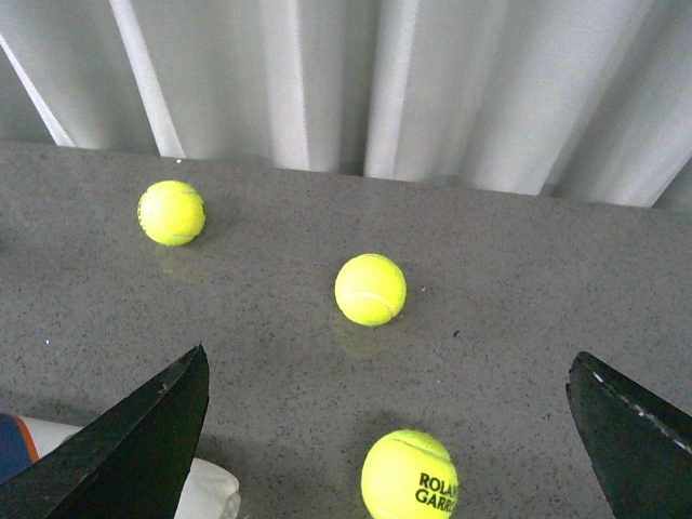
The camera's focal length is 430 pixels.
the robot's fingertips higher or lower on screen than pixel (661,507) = higher
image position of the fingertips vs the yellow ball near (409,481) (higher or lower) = higher
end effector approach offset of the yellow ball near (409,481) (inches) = 4
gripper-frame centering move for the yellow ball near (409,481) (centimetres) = right: 3, down: 19
